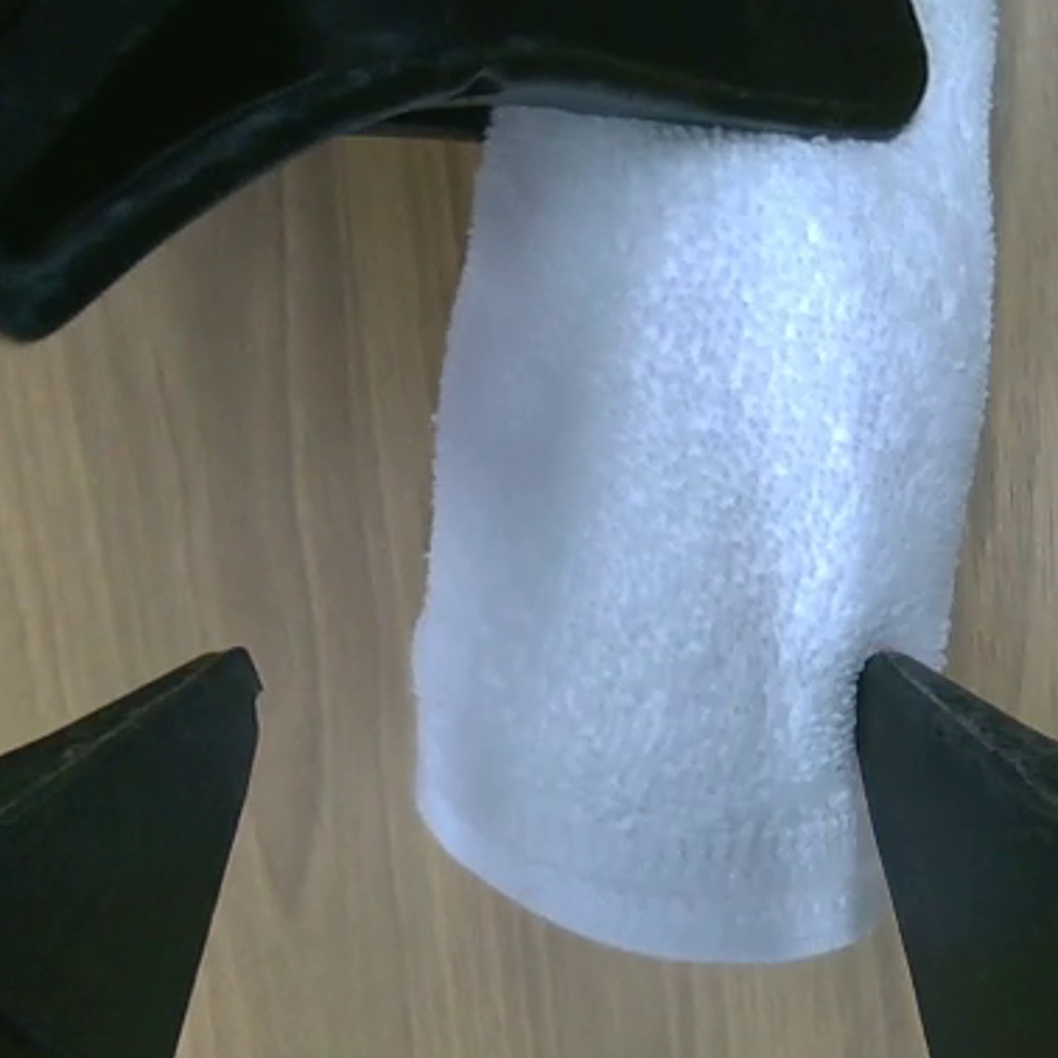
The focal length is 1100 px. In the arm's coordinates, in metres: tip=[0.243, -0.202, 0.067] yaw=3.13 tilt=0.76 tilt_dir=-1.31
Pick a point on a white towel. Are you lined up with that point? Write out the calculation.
White towel: pixel (715, 390)
Spot straight below the gripper: (552, 672)
Offset right in the picture ≈ 0.023 m
Offset up in the picture ≈ 0.038 m
Picture right, in the arm's axes = (cos(yaw), sin(yaw)) = (cos(3.13), sin(3.13)) = (-1.000, 0.012)
Picture up, in the arm's axes = (-sin(yaw), cos(yaw)) = (-0.012, -1.000)
Move = offset right × picture right + offset up × picture up = 0.023 × (-1.000, 0.012) + 0.038 × (-0.012, -1.000) = (-0.023, -0.038) m
Goal = tip + move = (0.243, -0.202) + (-0.023, -0.038) = (0.220, -0.240) m
Distance to move = √((-0.023)² + (-0.038)²) = 0.044 m
Lined up (within 0.02 m)? 0.044 ≥ 0.02, so no
